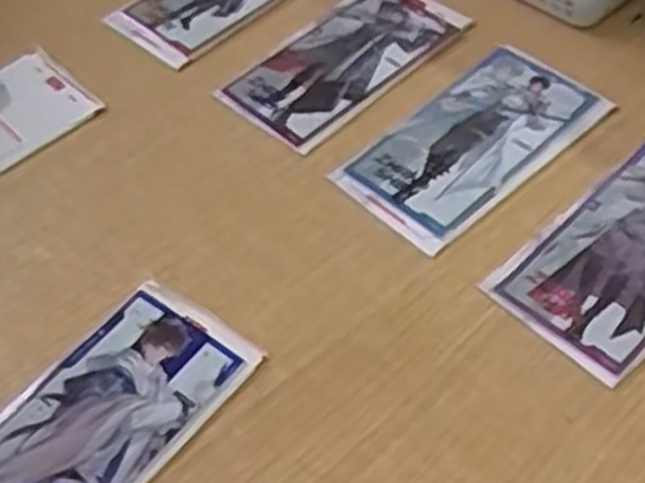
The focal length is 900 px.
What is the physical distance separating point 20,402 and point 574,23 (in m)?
0.420

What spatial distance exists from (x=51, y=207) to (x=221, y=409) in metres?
0.177

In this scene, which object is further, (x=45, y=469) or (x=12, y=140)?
(x=12, y=140)

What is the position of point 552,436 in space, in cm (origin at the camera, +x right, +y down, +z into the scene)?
(10.6, 9.0, 42.4)

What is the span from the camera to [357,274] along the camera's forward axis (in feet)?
1.602

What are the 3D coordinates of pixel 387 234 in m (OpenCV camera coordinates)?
(0.036, -0.004, 0.503)

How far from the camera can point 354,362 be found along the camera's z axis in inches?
17.82

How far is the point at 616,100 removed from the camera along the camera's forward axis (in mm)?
564

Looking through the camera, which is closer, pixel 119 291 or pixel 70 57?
pixel 119 291

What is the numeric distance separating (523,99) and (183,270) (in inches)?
9.29

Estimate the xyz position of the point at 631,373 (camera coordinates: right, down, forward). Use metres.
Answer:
(0.148, 0.063, 0.440)

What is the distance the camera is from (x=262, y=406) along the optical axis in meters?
0.441

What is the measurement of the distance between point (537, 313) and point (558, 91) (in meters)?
0.169

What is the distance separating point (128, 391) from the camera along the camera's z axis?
0.444m

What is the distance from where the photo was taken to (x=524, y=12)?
0.622 meters

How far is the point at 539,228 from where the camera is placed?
497 mm

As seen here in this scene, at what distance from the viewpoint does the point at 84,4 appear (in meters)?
0.662

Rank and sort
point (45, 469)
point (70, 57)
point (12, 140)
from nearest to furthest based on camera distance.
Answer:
point (45, 469)
point (12, 140)
point (70, 57)

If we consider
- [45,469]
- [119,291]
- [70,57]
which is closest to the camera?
[45,469]

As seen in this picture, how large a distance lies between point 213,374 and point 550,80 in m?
0.287

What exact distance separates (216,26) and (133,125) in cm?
10.4

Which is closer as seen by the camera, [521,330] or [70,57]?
[521,330]

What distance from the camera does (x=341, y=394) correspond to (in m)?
0.442
